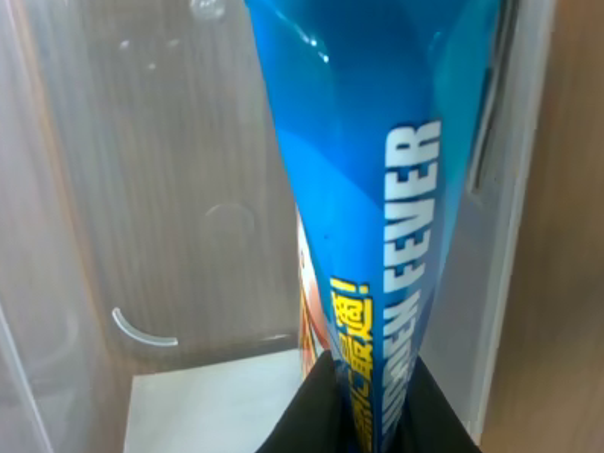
In this image, the depth of the spot at 81,386 is roughly 23.4 centimetres.
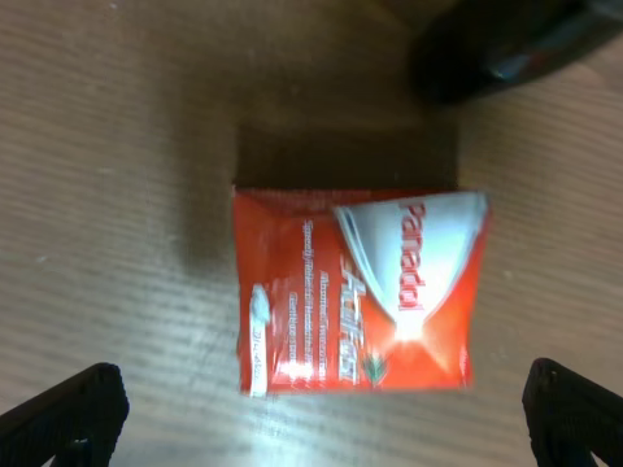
In this image, the depth of the spot at 234,269 is roughly 16.8 centimetres.
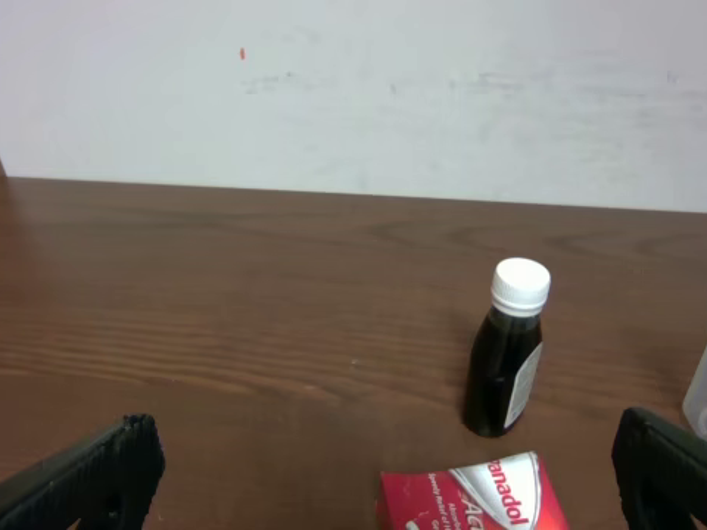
In this image, the depth of the spot at 12,383 is roughly 34.4 centimetres.
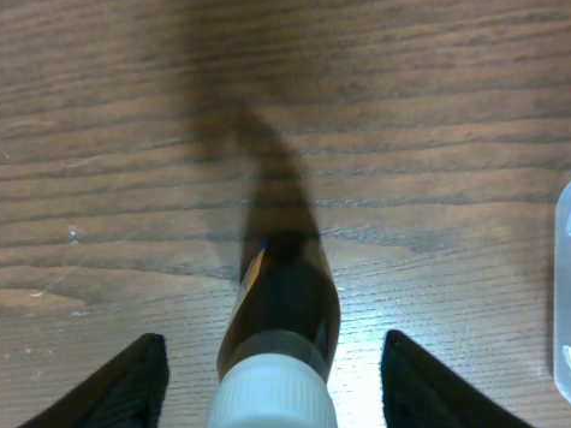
In this image, the depth of the spot at 450,280 is roughly 18.8 centimetres.
